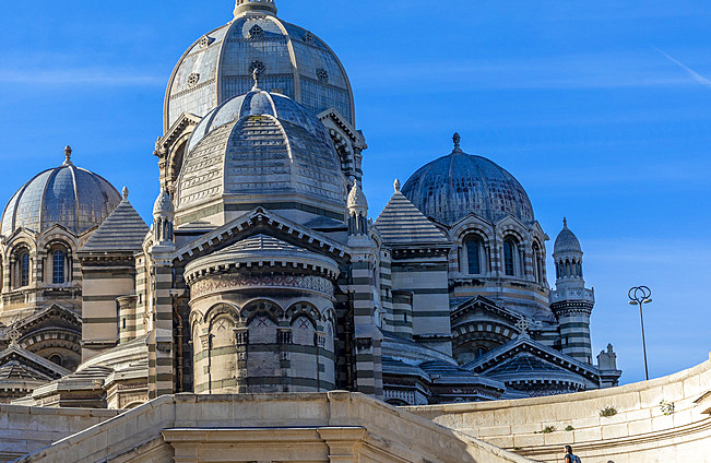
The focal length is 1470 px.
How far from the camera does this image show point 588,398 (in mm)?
32565

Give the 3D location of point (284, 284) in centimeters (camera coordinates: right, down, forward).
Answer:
(-211, 157, 4356)

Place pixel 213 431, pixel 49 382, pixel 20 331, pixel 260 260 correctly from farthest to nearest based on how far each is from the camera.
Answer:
pixel 20 331 > pixel 49 382 > pixel 260 260 > pixel 213 431

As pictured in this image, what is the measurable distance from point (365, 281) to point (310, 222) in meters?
3.00

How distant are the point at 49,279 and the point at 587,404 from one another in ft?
132

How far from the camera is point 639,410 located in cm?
3145

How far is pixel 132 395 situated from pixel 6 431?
13.2 meters

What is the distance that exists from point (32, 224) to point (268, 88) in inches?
615

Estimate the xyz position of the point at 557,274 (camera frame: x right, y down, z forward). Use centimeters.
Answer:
(942, 201, 6912)

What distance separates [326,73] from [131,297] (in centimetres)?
1354

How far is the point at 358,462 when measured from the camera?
1195 inches

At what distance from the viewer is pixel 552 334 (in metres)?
66.9

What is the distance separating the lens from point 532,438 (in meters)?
33.0

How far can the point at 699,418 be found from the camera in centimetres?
2901

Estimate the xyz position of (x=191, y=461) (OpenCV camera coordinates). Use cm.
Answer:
(-335, 471, 2996)

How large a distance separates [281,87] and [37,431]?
2841 centimetres

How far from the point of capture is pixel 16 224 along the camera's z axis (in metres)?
68.6

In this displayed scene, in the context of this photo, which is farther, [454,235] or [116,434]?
[454,235]

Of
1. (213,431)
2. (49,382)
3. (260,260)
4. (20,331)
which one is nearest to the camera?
(213,431)

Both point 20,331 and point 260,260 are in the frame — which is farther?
point 20,331

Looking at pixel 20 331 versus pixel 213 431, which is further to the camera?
pixel 20 331

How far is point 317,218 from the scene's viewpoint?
47.3 metres

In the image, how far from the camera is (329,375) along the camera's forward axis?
44.0 meters
